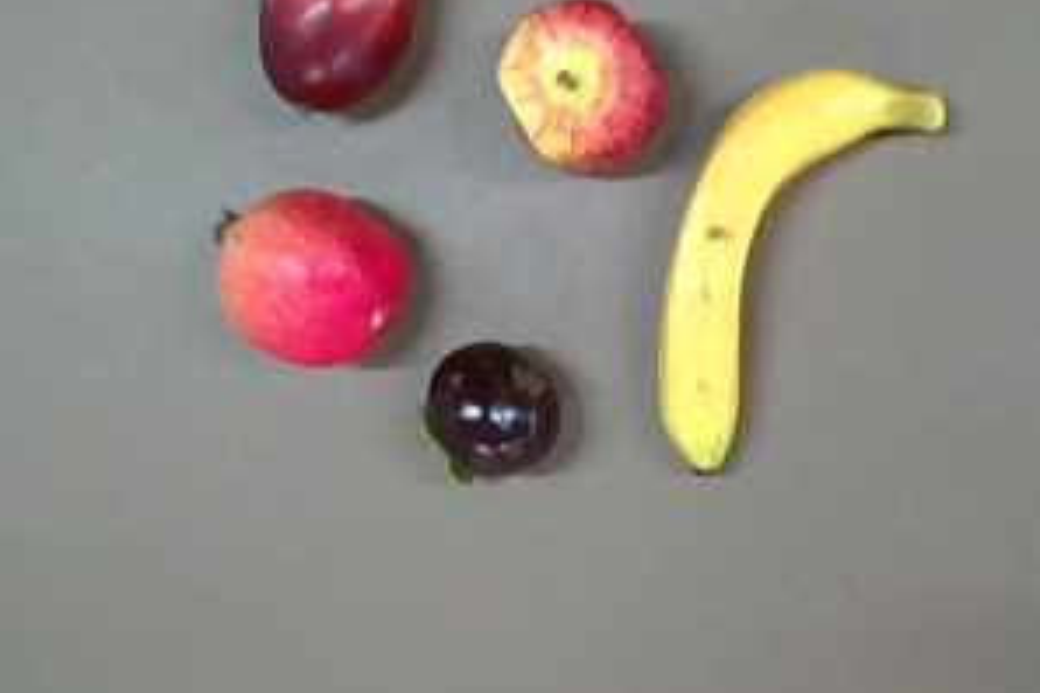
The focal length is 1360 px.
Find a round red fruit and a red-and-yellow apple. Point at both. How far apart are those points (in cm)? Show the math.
Round red fruit: at (313, 271), depth ~ 57.5 cm
Red-and-yellow apple: at (579, 75), depth ~ 55.3 cm
Difference across the image ~ 13.8 cm
Depth difference = 57.5 - 55.3 = 2.2 cm
Distance = sqrt(difference across the image**2 + depth difference**2) = sqrt(13.8**2 + 2.2**2) = 14.0 cm
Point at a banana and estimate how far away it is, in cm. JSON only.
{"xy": [814, 113], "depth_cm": 57.5}
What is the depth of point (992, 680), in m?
0.633
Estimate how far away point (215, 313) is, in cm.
65.0
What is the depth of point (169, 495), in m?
0.664
